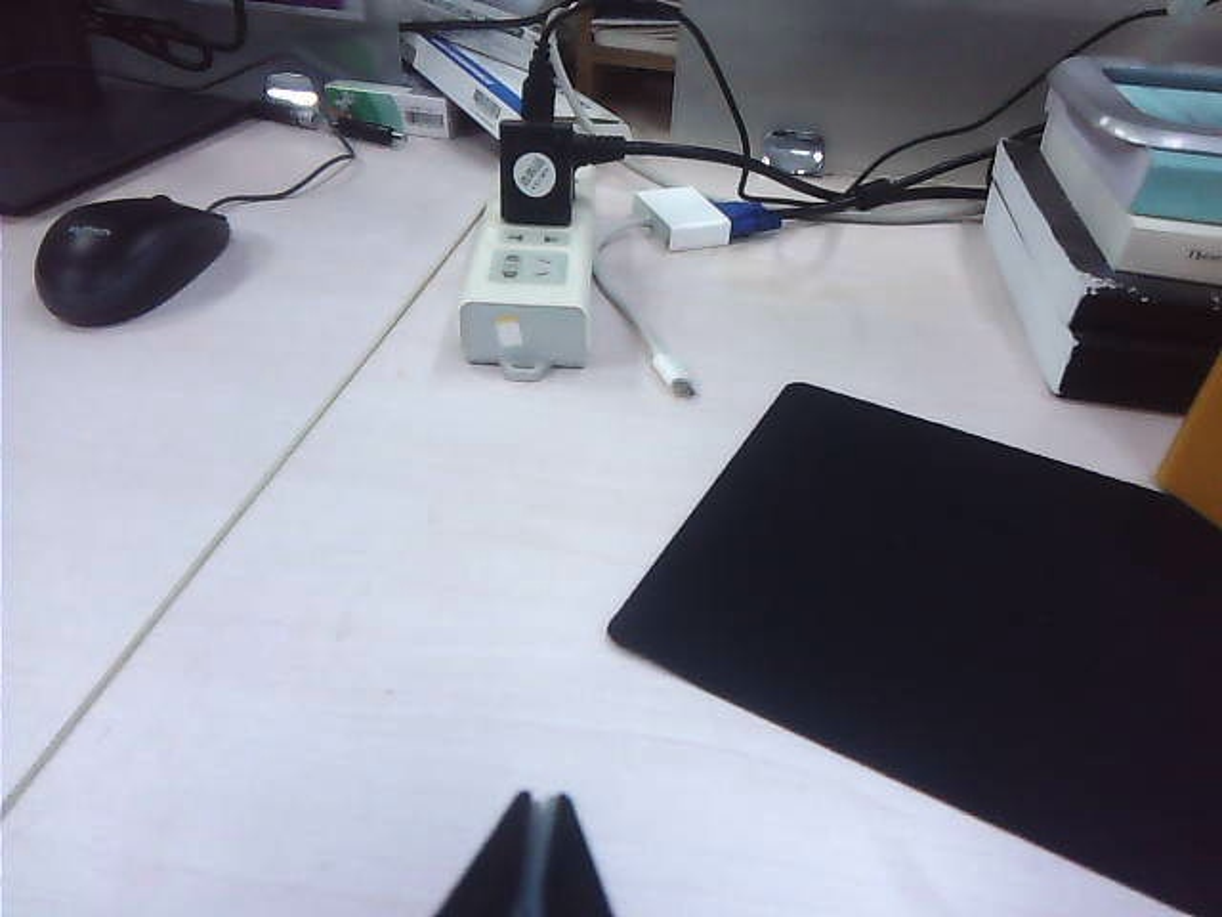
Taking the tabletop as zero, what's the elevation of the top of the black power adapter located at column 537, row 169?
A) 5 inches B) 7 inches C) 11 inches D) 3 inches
D

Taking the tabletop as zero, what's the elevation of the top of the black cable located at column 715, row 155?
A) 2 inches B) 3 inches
A

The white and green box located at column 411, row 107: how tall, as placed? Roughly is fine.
1 inch

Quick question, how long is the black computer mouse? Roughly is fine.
4 inches

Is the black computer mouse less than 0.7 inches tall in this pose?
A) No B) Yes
A

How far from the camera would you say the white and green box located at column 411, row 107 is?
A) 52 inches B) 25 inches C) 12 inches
B

